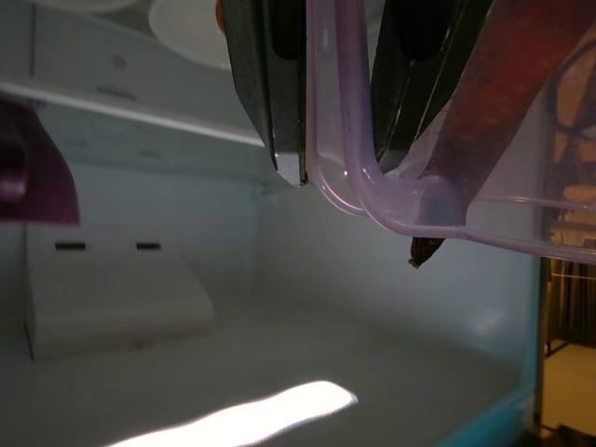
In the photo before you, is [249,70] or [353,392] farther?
[353,392]

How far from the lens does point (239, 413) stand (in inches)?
9.99

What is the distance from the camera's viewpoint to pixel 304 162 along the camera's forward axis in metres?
0.085

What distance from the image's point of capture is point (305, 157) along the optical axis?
0.276 ft

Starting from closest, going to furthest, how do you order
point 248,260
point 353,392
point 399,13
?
point 399,13 < point 353,392 < point 248,260

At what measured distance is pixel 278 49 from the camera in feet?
0.208

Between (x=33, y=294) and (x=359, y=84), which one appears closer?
(x=359, y=84)

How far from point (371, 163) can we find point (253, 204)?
50.6 cm

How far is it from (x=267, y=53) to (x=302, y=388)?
0.904 ft

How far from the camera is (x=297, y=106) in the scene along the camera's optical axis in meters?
0.072

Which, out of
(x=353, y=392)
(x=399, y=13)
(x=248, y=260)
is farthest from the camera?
(x=248, y=260)

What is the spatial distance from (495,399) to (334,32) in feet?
1.016

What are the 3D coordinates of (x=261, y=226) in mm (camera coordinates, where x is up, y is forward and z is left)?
(5, 587, 59)

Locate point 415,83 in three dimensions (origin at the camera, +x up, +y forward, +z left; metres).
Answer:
(0.027, 0.068, -0.022)

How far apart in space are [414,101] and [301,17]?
26 mm

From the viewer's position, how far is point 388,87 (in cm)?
7.3

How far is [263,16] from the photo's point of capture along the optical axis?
61 mm

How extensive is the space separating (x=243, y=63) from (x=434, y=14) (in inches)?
1.34

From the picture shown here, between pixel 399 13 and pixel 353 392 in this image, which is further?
pixel 353 392

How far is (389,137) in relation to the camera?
78 millimetres

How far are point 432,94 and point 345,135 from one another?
0.021 metres

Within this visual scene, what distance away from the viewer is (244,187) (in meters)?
0.576

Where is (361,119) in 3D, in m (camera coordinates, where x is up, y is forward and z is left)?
(0.025, 0.082, -0.014)
